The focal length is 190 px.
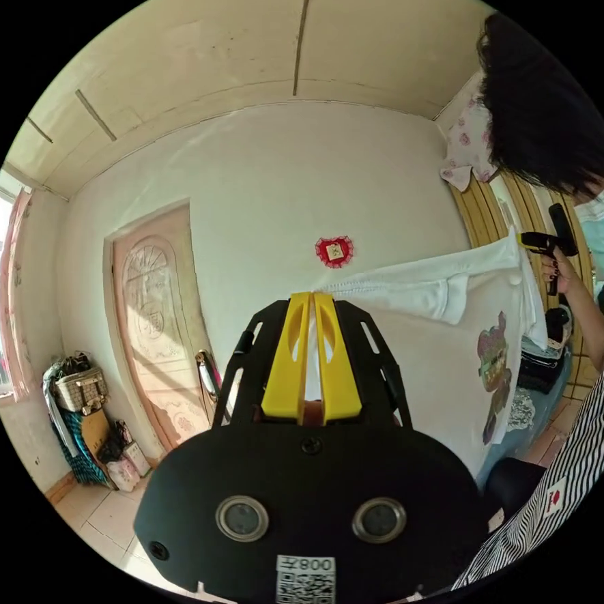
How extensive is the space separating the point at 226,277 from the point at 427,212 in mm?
1726

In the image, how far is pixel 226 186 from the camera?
126.7cm

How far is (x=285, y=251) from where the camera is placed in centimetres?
130.1

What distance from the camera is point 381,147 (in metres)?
1.28

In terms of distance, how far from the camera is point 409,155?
1299mm

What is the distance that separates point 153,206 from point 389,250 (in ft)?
6.62

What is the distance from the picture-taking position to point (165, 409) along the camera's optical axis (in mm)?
1367

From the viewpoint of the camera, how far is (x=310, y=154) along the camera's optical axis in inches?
50.08

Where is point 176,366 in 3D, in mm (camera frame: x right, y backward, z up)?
(-1036, -1340, -522)

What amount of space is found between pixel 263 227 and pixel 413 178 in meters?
1.38

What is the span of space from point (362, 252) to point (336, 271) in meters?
0.24

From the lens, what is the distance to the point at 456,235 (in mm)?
1361

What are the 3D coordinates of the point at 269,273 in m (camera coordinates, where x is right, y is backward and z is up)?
(-0.221, -1.300, 0.196)

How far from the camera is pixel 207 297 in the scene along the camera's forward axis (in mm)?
1292

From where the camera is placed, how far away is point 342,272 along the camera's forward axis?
51.70 inches

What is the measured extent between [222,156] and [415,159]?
173.2cm

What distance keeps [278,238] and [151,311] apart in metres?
1.20

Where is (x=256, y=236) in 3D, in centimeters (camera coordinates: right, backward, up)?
(-32.5, -128.9, 45.9)
